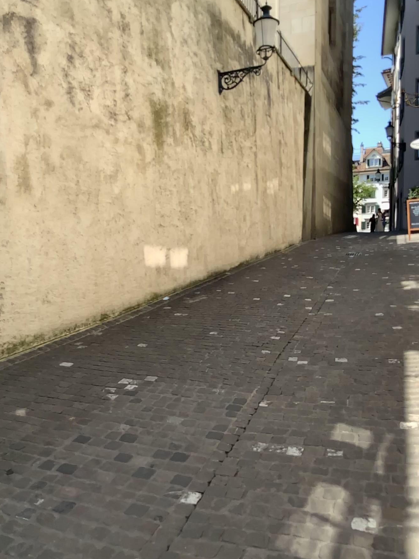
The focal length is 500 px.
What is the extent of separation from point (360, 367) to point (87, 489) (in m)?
2.60

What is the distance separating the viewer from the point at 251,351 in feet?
16.3

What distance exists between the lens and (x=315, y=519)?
2.31 meters

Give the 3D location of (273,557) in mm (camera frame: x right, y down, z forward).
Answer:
(265, 1158, 2076)

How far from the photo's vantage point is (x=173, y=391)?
13.0 ft

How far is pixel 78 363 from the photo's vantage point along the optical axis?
15.1ft

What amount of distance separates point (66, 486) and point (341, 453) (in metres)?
1.54

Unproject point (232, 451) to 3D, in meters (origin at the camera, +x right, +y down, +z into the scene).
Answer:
(0.14, 1.04, 3.03)

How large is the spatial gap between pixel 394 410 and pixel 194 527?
1.71 m

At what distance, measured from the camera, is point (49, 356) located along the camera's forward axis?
480 centimetres

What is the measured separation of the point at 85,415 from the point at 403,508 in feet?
7.01

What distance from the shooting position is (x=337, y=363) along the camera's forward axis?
4508mm

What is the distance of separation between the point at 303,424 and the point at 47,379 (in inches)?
85.2

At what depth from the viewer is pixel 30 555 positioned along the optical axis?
215 centimetres

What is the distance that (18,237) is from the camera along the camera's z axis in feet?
16.3

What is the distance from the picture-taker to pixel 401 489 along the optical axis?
2489 mm

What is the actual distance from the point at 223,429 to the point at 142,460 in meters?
0.62

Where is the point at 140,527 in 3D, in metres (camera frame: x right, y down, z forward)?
(-0.32, 1.16, 2.34)
